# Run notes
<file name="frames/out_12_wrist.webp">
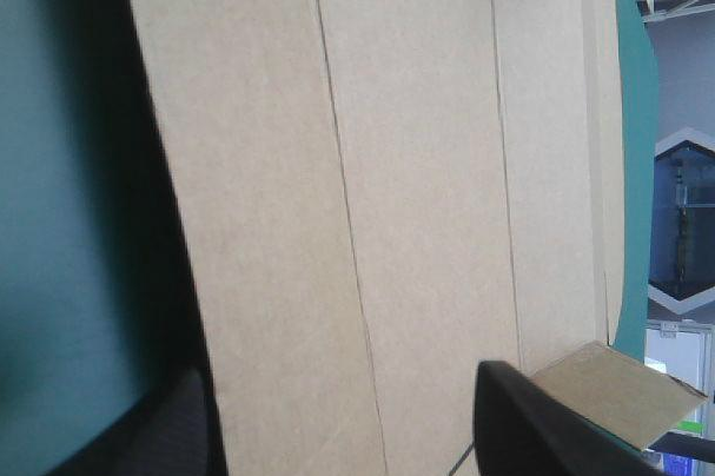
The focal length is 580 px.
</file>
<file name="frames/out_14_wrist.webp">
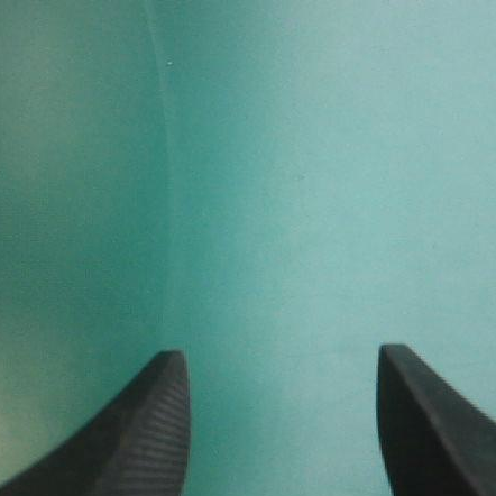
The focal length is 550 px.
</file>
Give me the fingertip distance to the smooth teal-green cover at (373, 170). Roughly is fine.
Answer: Around 24 centimetres
